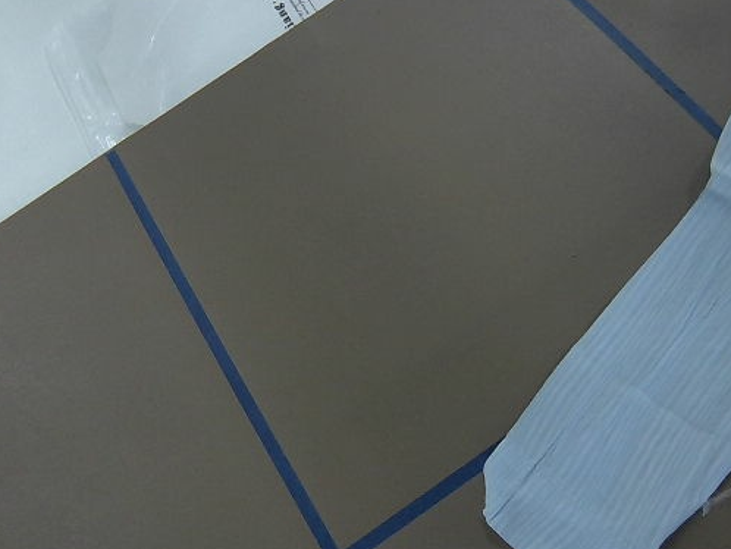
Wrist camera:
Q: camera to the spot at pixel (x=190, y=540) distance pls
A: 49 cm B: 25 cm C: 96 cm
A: A
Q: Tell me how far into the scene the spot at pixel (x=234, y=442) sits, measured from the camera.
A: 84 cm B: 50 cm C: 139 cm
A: B
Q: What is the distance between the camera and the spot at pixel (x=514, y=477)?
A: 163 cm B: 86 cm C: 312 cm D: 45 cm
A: D
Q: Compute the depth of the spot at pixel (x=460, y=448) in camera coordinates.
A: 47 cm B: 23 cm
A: A
